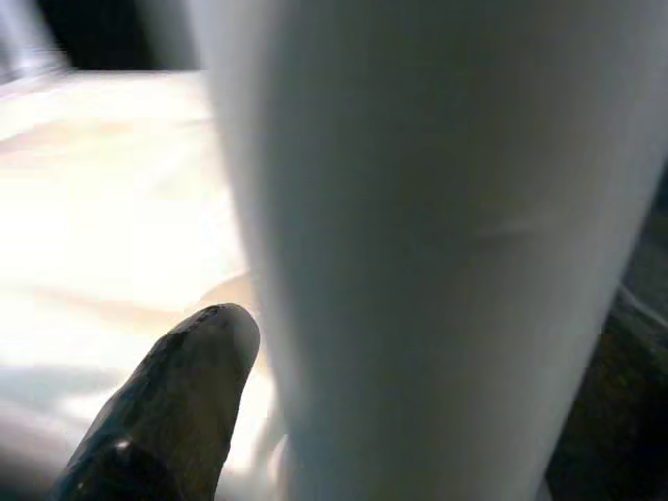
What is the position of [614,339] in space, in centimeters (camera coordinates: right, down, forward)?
(4.2, 1.4, 6.3)

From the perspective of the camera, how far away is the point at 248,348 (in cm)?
9.5

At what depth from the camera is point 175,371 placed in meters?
0.068

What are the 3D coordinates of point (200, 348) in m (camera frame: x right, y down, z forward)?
(-0.023, 0.018, 0.074)

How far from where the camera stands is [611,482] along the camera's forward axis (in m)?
0.068

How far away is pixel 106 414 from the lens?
0.065 meters

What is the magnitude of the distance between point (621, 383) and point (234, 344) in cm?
6.7

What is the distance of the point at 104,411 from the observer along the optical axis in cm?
7.7

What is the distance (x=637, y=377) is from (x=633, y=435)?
13 millimetres

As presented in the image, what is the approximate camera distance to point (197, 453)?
0.234 ft

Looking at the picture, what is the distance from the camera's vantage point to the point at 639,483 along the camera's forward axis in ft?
0.210

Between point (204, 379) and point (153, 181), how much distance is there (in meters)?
0.237

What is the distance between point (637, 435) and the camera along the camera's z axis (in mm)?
66
